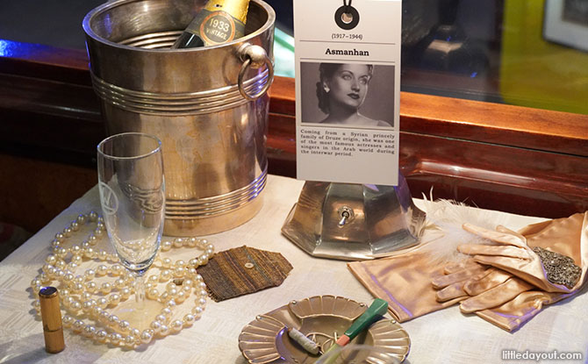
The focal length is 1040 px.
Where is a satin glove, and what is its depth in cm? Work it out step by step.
Pixel: (493, 295)
Opposite edges: (433, 279), (570, 295)
Span in pixels = sqrt((570 - 433)**2 + (295 - 279)**2) = 138 px
Real span ~ 15.2 cm
Distance = focal length * real span / span in pixels = 1040 * 15.2 / 138 = 114.6 cm
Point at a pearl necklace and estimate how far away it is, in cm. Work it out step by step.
Pixel: (120, 289)
Opposite edges: (34, 278), (206, 296)
Span in pixels = sqrt((206 - 34)**2 + (296 - 278)**2) = 173 px
Real span ~ 19.5 cm
Distance = focal length * real span / span in pixels = 1040 * 19.5 / 173 = 117.2 cm
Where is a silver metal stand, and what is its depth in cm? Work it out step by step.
Pixel: (354, 220)
Opposite edges: (285, 222), (424, 218)
Span in pixels = sqrt((424 - 285)**2 + (222 - 218)**2) = 139 px
Real span ~ 16.5 cm
Distance = focal length * real span / span in pixels = 1040 * 16.5 / 139 = 123.5 cm
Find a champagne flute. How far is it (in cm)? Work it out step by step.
Pixel: (132, 199)
Opposite edges: (127, 132), (141, 308)
Span in pixels = sqrt((141 - 127)**2 + (308 - 132)**2) = 177 px
Real span ~ 18.6 cm
Distance = focal length * real span / span in pixels = 1040 * 18.6 / 177 = 109.3 cm
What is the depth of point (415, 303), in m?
1.149
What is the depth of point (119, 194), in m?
1.085
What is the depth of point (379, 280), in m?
1.185
